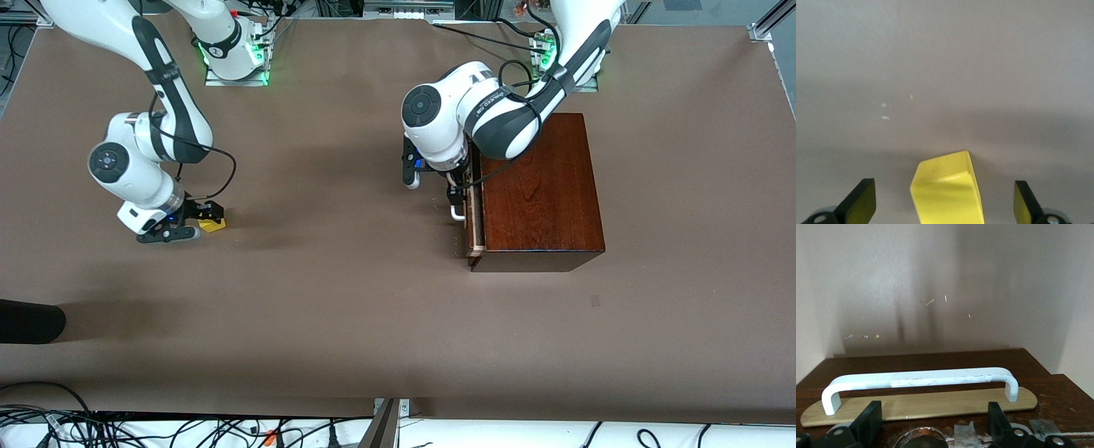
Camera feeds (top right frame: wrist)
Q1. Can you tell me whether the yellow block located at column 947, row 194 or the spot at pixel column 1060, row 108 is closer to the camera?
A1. the yellow block located at column 947, row 194

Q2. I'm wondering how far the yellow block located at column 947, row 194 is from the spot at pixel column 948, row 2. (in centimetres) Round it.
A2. 16 centimetres

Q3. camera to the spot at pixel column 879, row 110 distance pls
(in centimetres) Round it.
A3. 23 centimetres

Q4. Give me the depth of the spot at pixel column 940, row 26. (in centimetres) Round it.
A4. 21 centimetres

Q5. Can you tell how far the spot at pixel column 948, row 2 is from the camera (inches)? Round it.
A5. 8 inches

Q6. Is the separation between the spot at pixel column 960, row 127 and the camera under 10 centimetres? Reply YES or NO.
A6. NO

